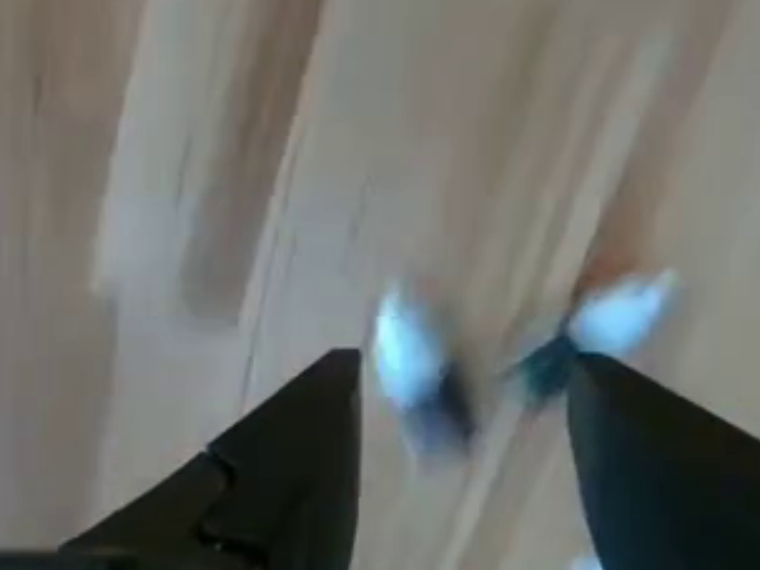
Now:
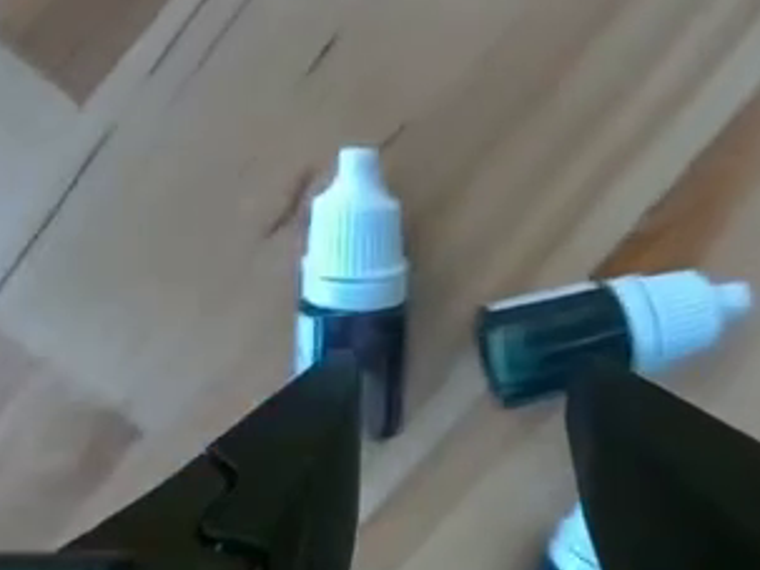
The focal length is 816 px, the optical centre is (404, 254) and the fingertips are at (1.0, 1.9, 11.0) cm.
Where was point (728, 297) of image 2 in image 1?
[664, 281]
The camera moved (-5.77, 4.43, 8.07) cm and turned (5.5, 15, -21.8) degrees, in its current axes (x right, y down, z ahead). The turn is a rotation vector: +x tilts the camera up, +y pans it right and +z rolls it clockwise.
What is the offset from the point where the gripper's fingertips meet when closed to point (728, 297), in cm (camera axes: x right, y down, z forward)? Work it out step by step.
Match in image 1: (664, 281)
Lens distortion: small
Corrected for the turn = (664, 281) rotated by (-5.5, -15, 21.8) degrees = (407, 408)
Shift in x = 407 − 728 = -321 px
Pixels from centre = 407 − 404 = 3 px
Depth = (focal length × move right − pixels from centre × move ahead) / shift = (816 × (-5.77) − 3 × 8.07) / (-321) = (-4708.32 − 24.21) / (-321) = -4732.53 / (-321) = 14.7 cm
Right of the camera = (x − centre x) × depth / focal length = (728 − 404) × 14.7 / 816 = 5.8 cm
Down from the camera = (y − centre y) × depth / focal length = (297 − 254) × 14.7 / 816 = 0.8 cm
From the fingertips = (right, down, depth) − fingertips = (5.8, 0.8, 14.7) − (1.0, 1.9, 11.0) = (4.8, -1.1, 3.7) cm
Is that point where the fingertips would close? no
